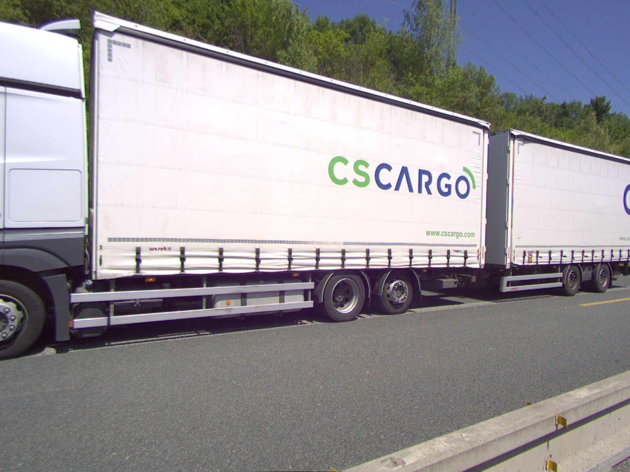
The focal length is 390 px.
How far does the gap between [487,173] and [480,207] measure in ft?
2.57

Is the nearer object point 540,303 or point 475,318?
point 475,318

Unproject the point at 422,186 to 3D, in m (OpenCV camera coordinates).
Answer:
(2.14, -0.94, 7.77)

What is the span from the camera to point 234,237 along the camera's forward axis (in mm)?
5676

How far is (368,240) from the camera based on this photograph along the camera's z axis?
707 cm

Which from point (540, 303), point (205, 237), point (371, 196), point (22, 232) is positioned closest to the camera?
point (22, 232)

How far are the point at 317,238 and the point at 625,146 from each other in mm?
43073

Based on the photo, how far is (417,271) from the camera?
7.91 meters

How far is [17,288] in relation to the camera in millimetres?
4328

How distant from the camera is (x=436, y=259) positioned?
8.04 meters

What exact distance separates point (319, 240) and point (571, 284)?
9.13m

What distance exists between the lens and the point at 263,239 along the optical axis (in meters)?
5.95

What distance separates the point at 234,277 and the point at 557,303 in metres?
7.53

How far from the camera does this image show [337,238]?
269 inches

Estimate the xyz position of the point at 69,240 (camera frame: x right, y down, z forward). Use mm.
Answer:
(-2947, 58, 4560)

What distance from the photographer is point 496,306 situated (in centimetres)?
855

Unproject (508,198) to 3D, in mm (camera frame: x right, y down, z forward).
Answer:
(4613, -851, 9396)

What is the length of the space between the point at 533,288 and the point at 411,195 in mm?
6534

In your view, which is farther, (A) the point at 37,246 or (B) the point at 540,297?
(B) the point at 540,297

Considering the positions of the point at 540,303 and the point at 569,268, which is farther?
the point at 569,268

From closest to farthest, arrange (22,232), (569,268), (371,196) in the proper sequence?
(22,232), (371,196), (569,268)

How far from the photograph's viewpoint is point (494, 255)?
910 centimetres

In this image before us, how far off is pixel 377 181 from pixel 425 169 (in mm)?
1286
